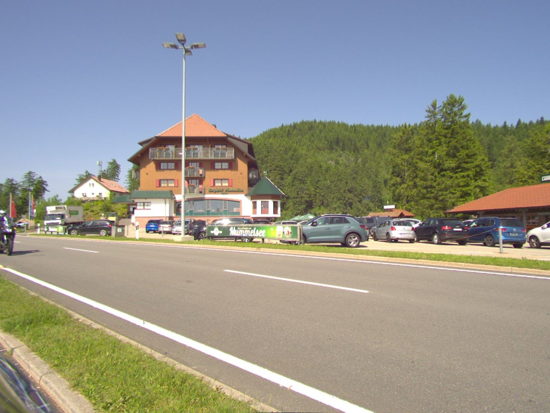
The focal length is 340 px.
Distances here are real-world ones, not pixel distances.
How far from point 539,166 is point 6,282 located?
219 feet

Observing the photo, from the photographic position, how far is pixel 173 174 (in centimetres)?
5902

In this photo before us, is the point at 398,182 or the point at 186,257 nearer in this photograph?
the point at 186,257

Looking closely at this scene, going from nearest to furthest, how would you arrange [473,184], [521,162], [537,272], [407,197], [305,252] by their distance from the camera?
[537,272] → [305,252] → [473,184] → [407,197] → [521,162]

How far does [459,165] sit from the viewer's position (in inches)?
2052

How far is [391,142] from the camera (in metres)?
60.9

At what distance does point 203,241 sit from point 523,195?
3945 centimetres

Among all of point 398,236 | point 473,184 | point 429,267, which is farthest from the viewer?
point 473,184

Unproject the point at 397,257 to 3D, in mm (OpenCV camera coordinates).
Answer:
(3501, 1430, 9690)

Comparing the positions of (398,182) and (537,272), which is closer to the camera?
(537,272)

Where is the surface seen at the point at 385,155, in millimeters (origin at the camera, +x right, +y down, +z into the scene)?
(20653, -9300, 63652)

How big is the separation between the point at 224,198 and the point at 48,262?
47.6m

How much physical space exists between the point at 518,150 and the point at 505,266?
246ft

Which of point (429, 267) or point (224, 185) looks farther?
point (224, 185)

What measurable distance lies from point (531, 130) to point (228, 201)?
61.6 metres

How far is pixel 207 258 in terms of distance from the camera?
37.8 ft

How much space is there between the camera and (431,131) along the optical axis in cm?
5544

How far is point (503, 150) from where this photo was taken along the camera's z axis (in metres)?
67.6

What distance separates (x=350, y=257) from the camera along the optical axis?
10.6 meters

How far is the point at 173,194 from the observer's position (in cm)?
5884

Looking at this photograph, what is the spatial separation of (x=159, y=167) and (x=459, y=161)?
162 feet

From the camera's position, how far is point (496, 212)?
137 feet

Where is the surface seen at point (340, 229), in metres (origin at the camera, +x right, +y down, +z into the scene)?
(3.06, 1.04, 15.81)
